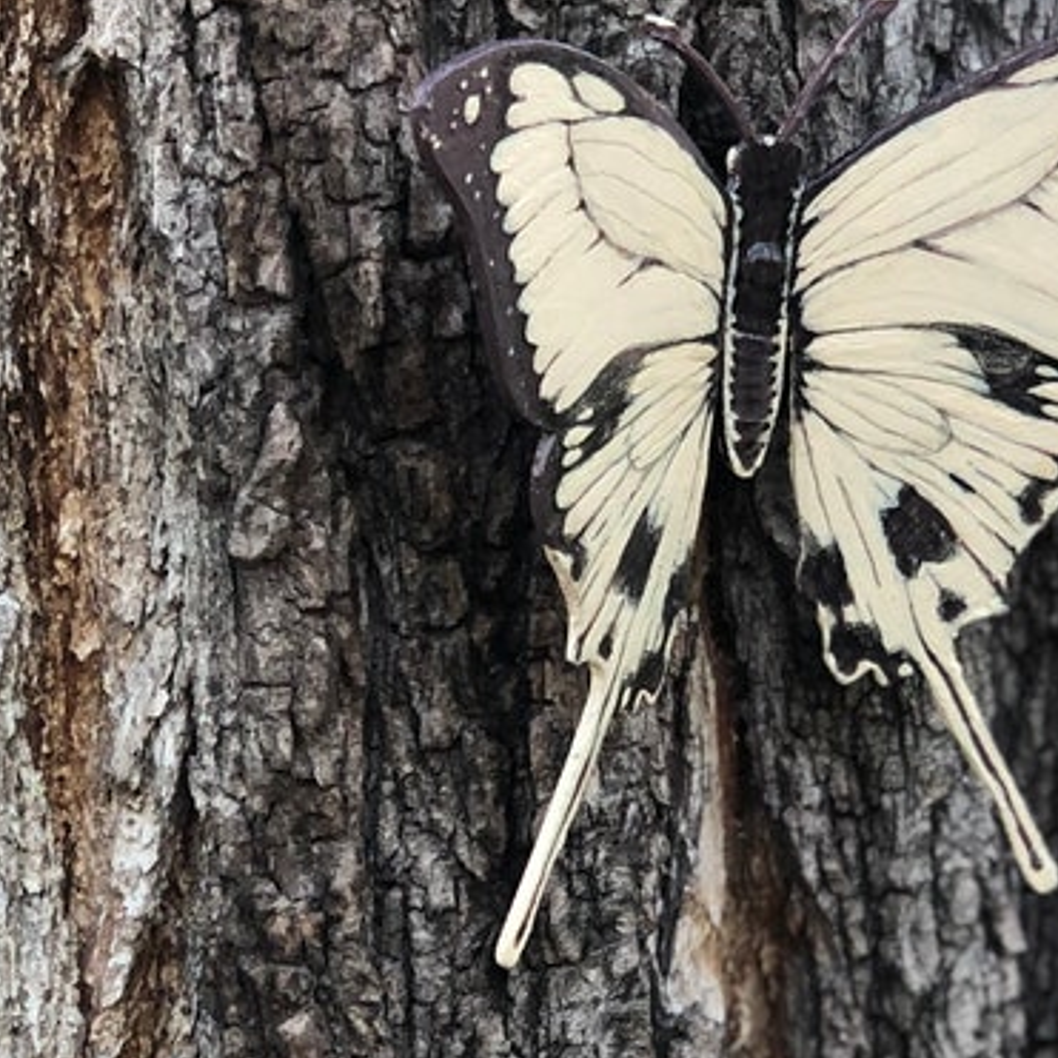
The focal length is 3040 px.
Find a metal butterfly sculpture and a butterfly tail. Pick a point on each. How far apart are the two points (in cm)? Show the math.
Metal butterfly sculpture: at (851, 326), depth ≈ 65.2 cm
Butterfly tail: at (557, 819), depth ≈ 63.4 cm
Gap in the image plane ≈ 12.0 cm
Depth gap = 65.2 - 63.4 = 1.8 cm
Straight-line distance = sqrt(gap in the image plane^2 + depth gap^2) = sqrt(12.0^2 + 1.8^2) = 12.1 cm
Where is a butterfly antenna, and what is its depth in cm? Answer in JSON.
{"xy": [836, 58], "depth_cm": 65.4}
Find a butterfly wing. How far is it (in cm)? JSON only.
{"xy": [594, 349], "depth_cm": 62.4}
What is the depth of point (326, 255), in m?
0.643
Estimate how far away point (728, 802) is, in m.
0.691
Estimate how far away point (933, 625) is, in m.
0.675
